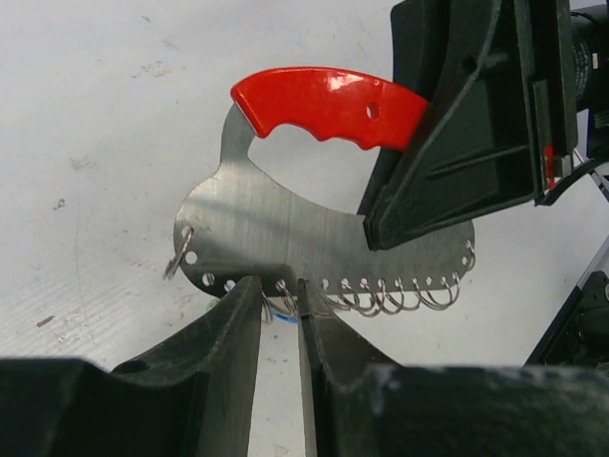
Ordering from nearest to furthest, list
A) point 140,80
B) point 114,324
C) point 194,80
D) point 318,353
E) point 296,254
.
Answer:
point 318,353, point 296,254, point 114,324, point 140,80, point 194,80

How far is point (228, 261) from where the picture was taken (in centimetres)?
14.9

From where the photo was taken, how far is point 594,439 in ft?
0.10

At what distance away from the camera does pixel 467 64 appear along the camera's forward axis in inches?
7.04

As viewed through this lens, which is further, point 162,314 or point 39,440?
point 162,314

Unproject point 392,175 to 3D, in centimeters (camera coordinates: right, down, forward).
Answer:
(3.6, -2.2, 18.0)

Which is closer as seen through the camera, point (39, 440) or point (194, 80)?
point (39, 440)

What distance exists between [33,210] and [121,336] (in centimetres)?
12.1

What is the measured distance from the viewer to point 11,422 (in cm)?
3.0

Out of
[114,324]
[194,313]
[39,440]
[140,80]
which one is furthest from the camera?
[140,80]

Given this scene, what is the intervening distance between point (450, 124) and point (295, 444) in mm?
304

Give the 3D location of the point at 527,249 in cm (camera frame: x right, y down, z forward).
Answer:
(29.3, 2.8, 57.1)

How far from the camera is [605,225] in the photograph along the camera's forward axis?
665 mm

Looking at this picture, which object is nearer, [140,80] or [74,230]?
[74,230]

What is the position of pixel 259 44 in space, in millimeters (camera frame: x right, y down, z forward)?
(-49, -201, 472)

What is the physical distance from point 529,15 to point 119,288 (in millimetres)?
321

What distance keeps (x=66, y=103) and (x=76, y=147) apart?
41 mm

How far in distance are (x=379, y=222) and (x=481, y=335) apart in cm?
38.8

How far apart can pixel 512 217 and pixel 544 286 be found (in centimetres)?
9.9

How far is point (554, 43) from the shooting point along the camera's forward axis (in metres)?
0.18

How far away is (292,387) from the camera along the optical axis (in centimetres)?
38.2

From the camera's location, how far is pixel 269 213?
6.13 inches

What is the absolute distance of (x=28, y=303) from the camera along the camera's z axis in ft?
1.02
